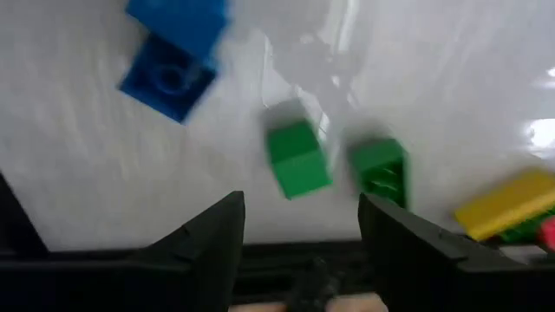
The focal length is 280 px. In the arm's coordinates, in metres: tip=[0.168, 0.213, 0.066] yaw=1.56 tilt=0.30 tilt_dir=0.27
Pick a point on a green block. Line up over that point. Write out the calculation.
Green block: pixel (297, 169)
Spot straight below the gripper: (285, 116)
Error right in the image ≈ 0.004 m
Error up in the image ≈ -0.016 m
Image right, in the arm's axes = (cos(yaw), sin(yaw)) = (cos(1.56), sin(1.56)) = (0.011, 1.000)
Image up, in the arm's axes = (-sin(yaw), cos(yaw)) = (-1.000, 0.011)
Move = error right × image right + error up × image up = 0.004 × (0.011, 1.000) + (-0.016) × (-1.000, 0.011) = (0.016, 0.004) m
Goal = tip + move = (0.168, 0.213) + (0.016, 0.004) = (0.184, 0.217) m
Distance to move = √(0.016² + 0.004²) = 0.016 m
Already lined up (within 0.02 m)? 0.016 < 0.02, so yes
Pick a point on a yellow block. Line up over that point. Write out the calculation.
Yellow block: pixel (508, 204)
Spot straight below the gripper: (285, 116)
Error right in the image ≈ 0.185 m
Error up in the image ≈ -0.087 m
Image right, in the arm's axes = (cos(yaw), sin(yaw)) = (cos(1.56), sin(1.56)) = (0.011, 1.000)
Image up, in the arm's axes = (-sin(yaw), cos(yaw)) = (-1.000, 0.011)
Move = error right × image right + error up × image up = 0.185 × (0.011, 1.000) + (-0.087) × (-1.000, 0.011) = (0.089, 0.184) m
Goal = tip + move = (0.168, 0.213) + (0.089, 0.184) = (0.257, 0.397) m
Distance to move = √(0.089² + 0.184²) = 0.204 m
Already lined up (within 0.02 m)? 0.204 ≥ 0.02, so no
